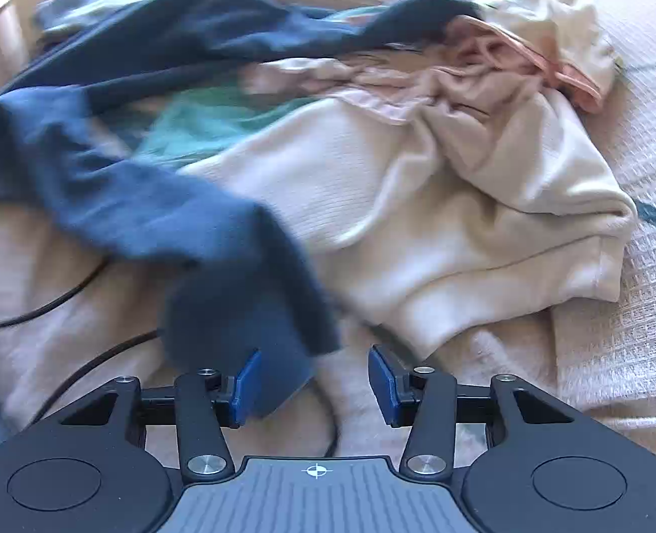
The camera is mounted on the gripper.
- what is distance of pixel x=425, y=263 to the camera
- 22.2 cm
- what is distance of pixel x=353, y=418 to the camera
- 19.8 cm
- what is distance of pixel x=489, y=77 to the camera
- 22.4 cm
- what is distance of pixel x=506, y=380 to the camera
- 8.6 cm
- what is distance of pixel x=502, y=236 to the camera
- 23.3 cm
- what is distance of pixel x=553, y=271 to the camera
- 20.7 cm
